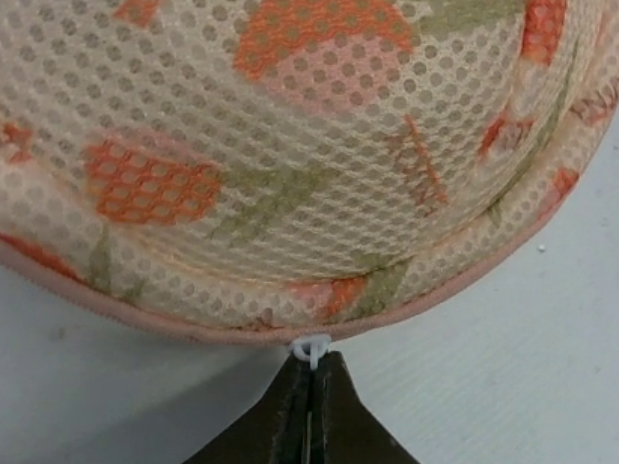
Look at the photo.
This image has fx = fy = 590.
Give me the depth of the spot at (190, 401). In millimeters, please.
Approximately 152 mm.

Nearer to camera: the spot at (311, 332), or the spot at (67, 240)?
The spot at (67, 240).

Work out how far the spot at (62, 386) is from the camera's viewpoint. In millimeters, please.
Approximately 140 mm.

